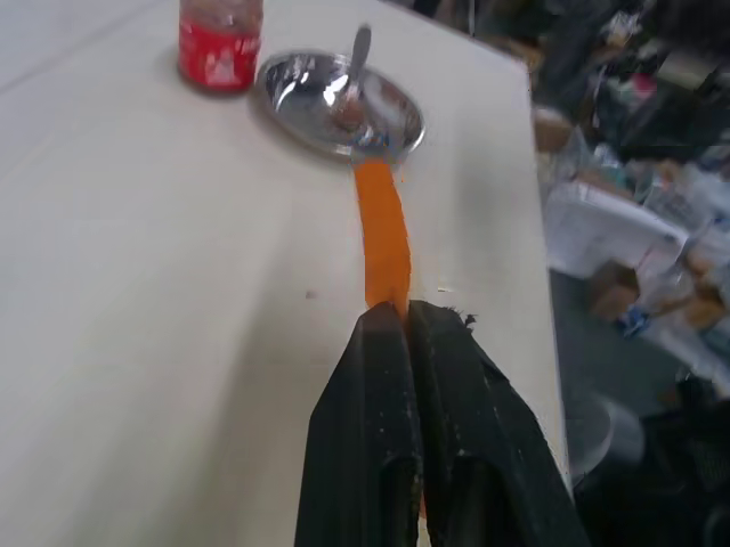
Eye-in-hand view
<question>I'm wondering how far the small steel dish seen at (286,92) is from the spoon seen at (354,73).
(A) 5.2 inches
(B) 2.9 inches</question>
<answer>B</answer>
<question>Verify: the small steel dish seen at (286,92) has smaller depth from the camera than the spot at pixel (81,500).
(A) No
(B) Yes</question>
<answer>A</answer>
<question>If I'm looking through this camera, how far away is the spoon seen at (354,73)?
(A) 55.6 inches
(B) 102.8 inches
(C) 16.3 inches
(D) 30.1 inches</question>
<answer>C</answer>
